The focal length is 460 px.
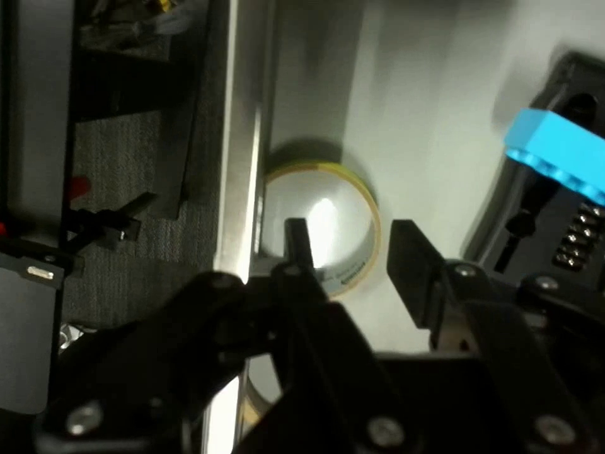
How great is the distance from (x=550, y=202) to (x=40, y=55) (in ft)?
1.149

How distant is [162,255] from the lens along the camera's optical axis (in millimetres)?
1148

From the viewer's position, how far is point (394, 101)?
27.2cm

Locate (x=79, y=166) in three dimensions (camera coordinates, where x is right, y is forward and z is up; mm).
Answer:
(-542, 1088, 146)

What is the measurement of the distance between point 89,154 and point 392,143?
987 millimetres

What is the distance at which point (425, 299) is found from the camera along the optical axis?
14.5 cm

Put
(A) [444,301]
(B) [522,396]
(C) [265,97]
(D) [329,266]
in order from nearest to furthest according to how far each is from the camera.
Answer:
(B) [522,396] → (A) [444,301] → (C) [265,97] → (D) [329,266]

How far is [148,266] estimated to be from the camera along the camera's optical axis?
1157 mm

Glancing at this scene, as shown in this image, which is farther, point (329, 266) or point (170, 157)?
point (170, 157)

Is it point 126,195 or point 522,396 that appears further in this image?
point 126,195

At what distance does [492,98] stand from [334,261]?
0.132 meters

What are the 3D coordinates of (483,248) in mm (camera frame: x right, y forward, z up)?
(105, 277, -12)

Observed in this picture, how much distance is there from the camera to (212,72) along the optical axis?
1.016m

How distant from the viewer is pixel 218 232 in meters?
0.222

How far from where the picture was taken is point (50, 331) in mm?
397

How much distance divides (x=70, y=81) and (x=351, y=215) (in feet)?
0.751

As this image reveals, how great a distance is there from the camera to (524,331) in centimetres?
9.8

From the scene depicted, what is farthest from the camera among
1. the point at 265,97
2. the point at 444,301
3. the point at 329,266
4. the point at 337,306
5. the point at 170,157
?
the point at 170,157

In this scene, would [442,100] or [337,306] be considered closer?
[337,306]

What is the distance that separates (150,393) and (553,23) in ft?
0.901

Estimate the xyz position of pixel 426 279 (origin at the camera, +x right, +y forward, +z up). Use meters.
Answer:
(0.038, 0.144, -0.016)

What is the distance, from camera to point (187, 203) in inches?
43.52

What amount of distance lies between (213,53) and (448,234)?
0.854 meters
